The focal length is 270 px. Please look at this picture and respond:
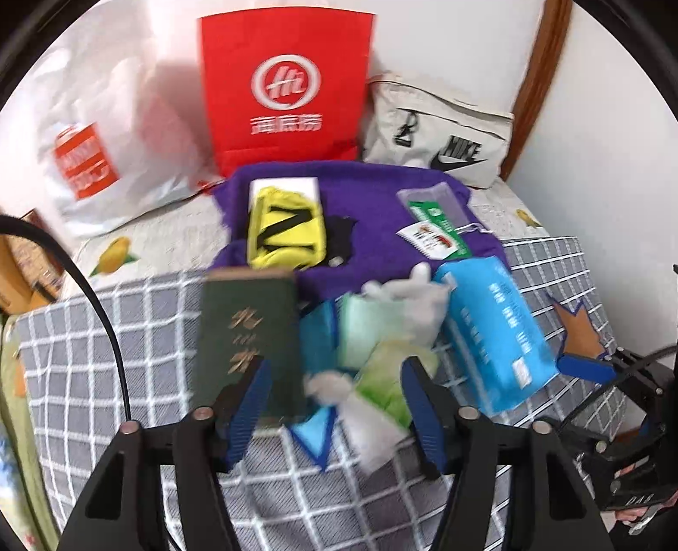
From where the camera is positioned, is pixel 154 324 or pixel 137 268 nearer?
pixel 154 324

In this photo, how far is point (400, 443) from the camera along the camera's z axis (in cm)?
19.0

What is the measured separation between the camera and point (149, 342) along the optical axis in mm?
208

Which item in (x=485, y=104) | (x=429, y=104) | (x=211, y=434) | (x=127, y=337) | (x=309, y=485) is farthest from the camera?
(x=485, y=104)

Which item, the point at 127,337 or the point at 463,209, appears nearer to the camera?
the point at 127,337

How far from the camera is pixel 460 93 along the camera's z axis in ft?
1.27

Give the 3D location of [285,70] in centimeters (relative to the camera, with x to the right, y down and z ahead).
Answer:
(-6.8, -27.0, 26.5)

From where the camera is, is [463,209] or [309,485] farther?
[463,209]

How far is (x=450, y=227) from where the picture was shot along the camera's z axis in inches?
13.95

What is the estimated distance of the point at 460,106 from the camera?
372 mm

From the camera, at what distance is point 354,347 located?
0.22m

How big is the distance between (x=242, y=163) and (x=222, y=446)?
1.309 ft

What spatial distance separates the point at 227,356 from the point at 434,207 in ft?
1.15

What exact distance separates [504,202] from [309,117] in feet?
1.42

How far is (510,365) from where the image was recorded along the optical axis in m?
0.19

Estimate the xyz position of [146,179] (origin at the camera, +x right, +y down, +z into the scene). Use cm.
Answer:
(-24.8, -13.1, 26.2)

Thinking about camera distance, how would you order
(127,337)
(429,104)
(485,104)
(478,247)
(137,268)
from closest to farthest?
1. (127,337)
2. (137,268)
3. (478,247)
4. (429,104)
5. (485,104)

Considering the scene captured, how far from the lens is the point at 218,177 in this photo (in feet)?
1.25

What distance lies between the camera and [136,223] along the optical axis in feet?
1.00

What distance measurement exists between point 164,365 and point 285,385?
0.438 feet

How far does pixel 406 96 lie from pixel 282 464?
503mm

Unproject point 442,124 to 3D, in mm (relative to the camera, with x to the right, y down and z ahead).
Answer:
(173, -258, 373)

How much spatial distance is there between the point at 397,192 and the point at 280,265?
24.6cm
